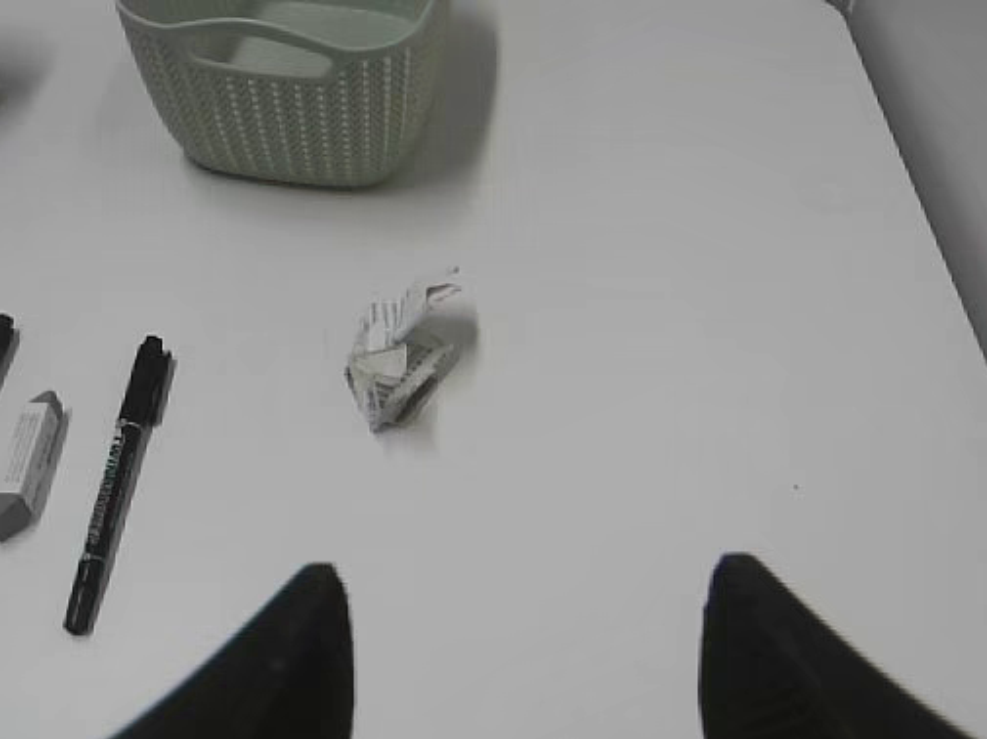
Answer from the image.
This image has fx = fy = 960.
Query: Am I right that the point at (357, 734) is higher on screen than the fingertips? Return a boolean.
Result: False.
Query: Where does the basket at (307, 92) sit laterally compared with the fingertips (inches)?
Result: 3.8 inches to the left or so.
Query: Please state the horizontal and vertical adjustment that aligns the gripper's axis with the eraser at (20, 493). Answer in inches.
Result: It's 7.5 inches to the left and 3.9 inches down in the gripper's frame.
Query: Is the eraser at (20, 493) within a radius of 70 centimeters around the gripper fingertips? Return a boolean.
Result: True
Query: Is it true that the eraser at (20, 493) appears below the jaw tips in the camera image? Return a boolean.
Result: False.
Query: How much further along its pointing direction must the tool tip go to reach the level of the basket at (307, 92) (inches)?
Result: About 14.8 inches along the axis.
